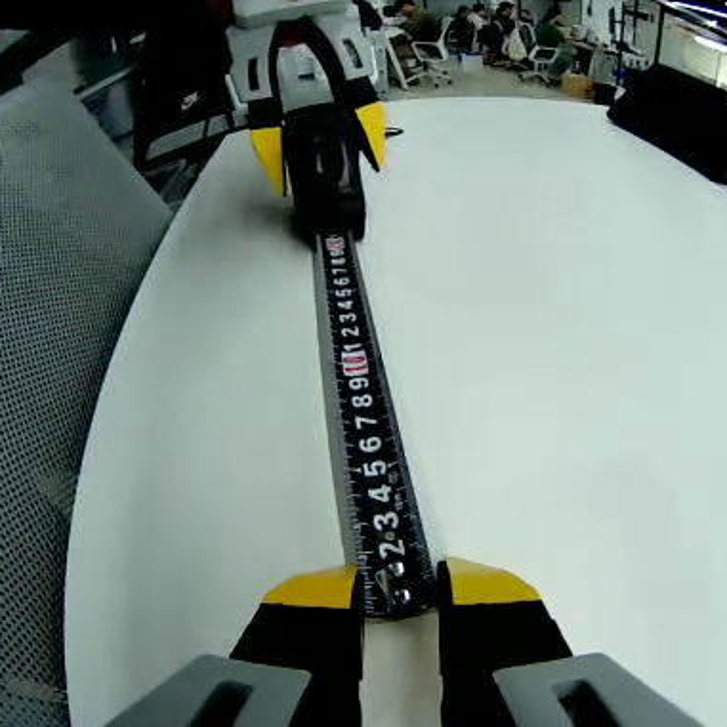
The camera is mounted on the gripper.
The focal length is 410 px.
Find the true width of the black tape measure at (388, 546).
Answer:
2.3 centimeters.
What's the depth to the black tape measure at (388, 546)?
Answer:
12.0 centimeters.
